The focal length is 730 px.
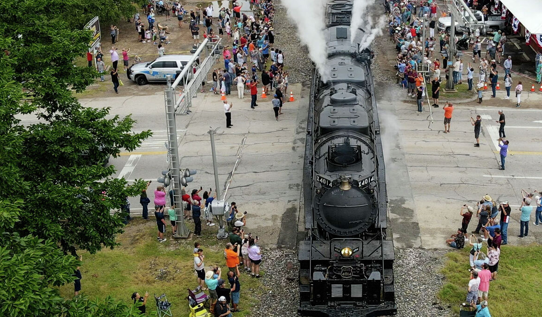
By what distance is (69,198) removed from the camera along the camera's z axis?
16075 millimetres

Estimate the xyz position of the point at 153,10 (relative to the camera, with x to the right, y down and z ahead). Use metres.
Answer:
(-7.69, -9.80, 48.50)

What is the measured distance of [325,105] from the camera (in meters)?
20.9

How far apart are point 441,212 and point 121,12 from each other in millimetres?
26944

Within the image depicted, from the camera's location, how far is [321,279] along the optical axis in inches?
646

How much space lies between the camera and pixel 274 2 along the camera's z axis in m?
49.4

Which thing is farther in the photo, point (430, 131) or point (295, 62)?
point (295, 62)

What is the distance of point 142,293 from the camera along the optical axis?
19.6 metres

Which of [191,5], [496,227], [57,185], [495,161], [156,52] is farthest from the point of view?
[191,5]

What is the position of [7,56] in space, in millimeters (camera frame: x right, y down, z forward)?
(-6201, -2417, 17654)

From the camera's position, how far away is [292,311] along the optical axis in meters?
18.5

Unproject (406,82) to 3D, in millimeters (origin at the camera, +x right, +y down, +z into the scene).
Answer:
(6316, -3549, 33600)

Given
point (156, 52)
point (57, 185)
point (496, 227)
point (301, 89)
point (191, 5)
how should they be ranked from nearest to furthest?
point (57, 185)
point (496, 227)
point (301, 89)
point (156, 52)
point (191, 5)

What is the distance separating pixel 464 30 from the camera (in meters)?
38.7

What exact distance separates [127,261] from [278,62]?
55.0ft

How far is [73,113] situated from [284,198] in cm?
881

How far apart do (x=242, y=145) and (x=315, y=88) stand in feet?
16.8

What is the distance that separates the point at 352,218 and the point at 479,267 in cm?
394

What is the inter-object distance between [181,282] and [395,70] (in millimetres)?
20167

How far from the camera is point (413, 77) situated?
33.3 metres

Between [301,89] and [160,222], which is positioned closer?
[160,222]

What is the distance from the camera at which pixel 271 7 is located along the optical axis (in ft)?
148

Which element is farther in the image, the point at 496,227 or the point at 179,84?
the point at 179,84
